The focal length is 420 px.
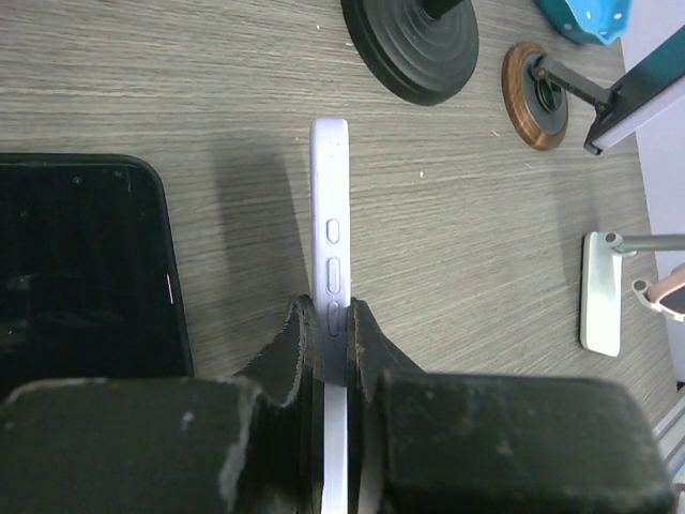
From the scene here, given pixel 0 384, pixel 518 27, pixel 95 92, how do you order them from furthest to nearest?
pixel 518 27 > pixel 95 92 > pixel 0 384

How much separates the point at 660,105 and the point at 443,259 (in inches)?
7.21

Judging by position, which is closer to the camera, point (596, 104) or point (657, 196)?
point (596, 104)

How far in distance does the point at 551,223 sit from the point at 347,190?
298 millimetres

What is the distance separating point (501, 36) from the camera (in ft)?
1.120

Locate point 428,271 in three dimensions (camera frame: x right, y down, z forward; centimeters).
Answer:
(5.5, 0.8, 27.0)

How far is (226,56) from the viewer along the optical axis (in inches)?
7.98

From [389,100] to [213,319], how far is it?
171 millimetres

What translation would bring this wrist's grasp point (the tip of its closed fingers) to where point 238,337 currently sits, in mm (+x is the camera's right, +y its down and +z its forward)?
(-45, 18, 45)

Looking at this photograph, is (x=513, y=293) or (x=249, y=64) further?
(x=513, y=293)

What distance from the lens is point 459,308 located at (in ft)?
0.931

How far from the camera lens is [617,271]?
407 mm

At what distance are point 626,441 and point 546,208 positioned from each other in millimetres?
366

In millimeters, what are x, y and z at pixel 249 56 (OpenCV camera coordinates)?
(-47, -102, 210)

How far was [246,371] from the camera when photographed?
0.085 metres

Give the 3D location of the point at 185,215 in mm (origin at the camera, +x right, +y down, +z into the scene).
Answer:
(-70, -19, 186)

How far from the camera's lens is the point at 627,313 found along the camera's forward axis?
17.10 inches

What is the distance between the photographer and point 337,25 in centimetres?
24.4

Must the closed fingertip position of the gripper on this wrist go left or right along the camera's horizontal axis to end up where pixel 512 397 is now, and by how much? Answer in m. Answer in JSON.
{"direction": "right", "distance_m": 0.017}

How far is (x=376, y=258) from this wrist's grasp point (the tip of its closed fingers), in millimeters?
101

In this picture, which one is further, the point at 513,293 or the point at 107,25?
the point at 513,293

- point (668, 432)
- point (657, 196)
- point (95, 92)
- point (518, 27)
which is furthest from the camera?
point (657, 196)

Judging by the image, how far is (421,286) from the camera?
0.869ft

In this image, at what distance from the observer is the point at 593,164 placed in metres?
0.417

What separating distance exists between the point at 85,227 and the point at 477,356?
246 mm

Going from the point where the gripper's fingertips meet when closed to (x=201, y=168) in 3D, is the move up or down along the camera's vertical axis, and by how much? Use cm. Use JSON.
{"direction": "up", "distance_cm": 6.0}

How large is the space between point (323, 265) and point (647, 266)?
0.494 meters
